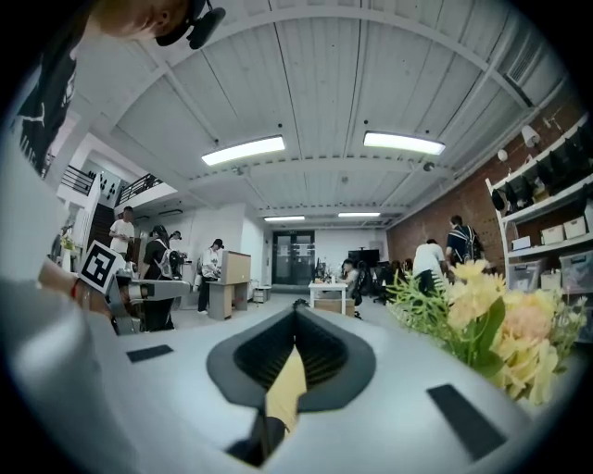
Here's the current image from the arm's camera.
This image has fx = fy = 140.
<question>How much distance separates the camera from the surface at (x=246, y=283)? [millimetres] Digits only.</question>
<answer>3263</answer>
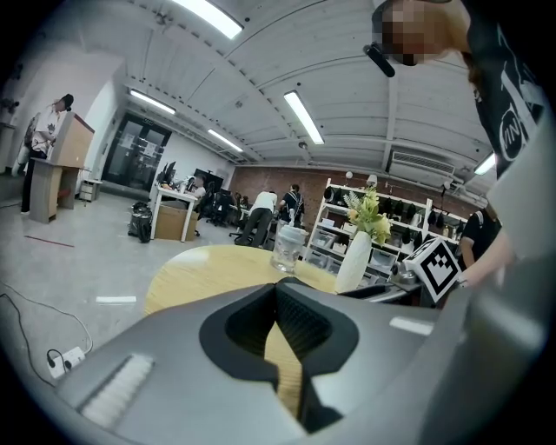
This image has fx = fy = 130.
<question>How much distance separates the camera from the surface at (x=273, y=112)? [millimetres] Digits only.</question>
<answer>2277</answer>
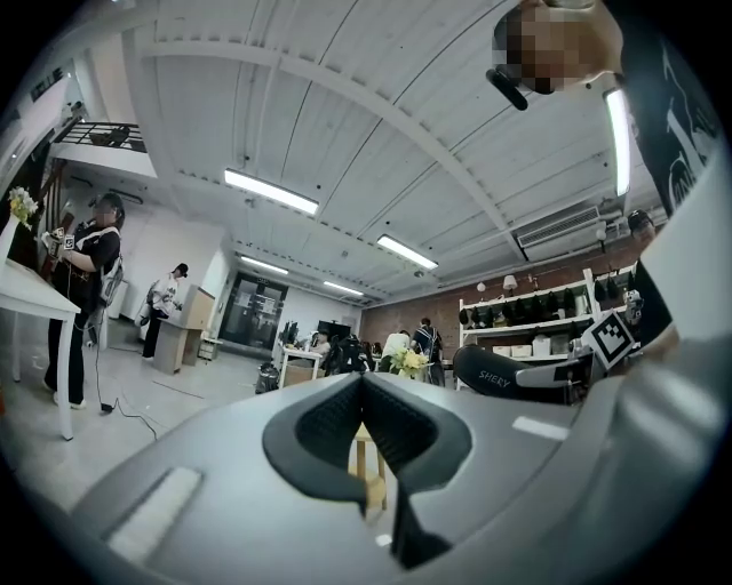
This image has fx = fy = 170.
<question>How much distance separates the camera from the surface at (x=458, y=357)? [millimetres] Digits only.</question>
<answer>276</answer>
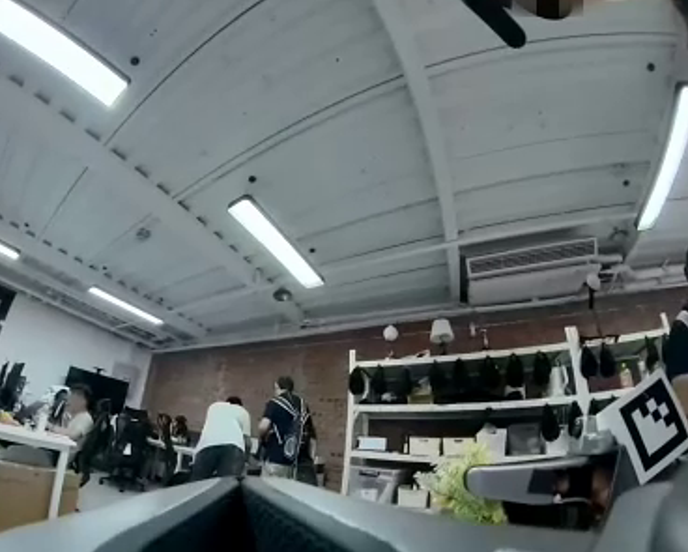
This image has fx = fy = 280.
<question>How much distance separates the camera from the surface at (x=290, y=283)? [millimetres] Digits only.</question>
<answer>3707</answer>
